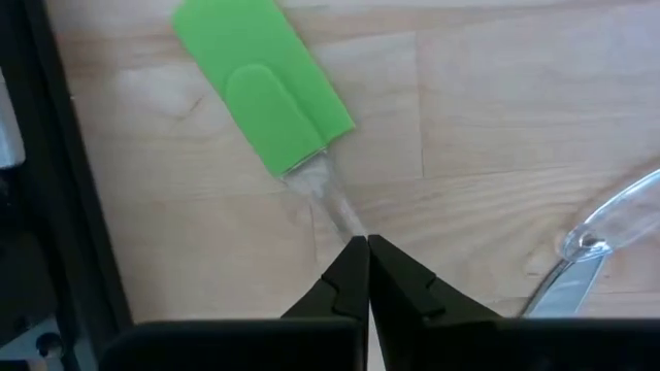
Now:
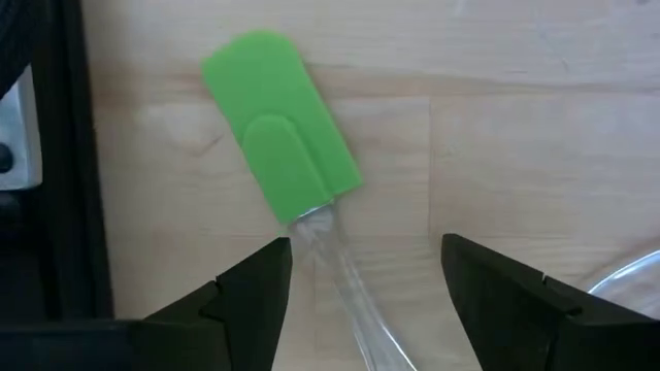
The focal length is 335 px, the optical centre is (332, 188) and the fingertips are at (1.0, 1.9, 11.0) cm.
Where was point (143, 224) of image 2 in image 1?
[139, 196]
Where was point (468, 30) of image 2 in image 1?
out of view
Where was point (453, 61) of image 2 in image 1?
out of view
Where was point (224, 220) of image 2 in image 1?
[219, 181]
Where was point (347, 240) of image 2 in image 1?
[344, 188]
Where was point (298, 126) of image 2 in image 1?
[281, 74]
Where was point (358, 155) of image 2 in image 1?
[346, 99]
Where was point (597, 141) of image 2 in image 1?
[592, 62]
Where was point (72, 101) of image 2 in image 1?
[42, 73]
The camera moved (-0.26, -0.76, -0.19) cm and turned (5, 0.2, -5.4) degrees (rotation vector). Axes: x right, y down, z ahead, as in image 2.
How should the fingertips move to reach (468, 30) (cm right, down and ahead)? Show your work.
Same point in image 1: out of view, so can't triangulate
Depth by eye ~ 10.8 cm
Right of the camera = (x - centre x) * depth / focal length = (468 - 332) * 10.8 / 335 = 4.4 cm
Down from the camera = (y - centre y) * depth / focal length = (30 - 188) * 10.8 / 335 = -5.1 cm
From the fingertips = (right, down, depth) - fingertips = (4.4, -5.1, 10.8) - (1.0, 1.9, 11.0) = (3.4, -7.0, -0.2) cm
Is that point where the fingertips would close? no
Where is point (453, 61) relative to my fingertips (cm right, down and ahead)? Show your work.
Same point in image 1: out of view, so can't triangulate
Depth by eye ~ 11.0 cm
Right of the camera = (x - centre x) * depth / focal length = (453 - 332) * 11.0 / 335 = 4.0 cm
Down from the camera = (y - centre y) * depth / focal length = (61 - 188) * 11.0 / 335 = -4.2 cm
From the fingertips = (right, down, depth) - fingertips = (4.0, -4.2, 11.0) - (1.0, 1.9, 11.0) = (3.0, -6.1, 0.0) cm
Is that point where the fingertips would close? no
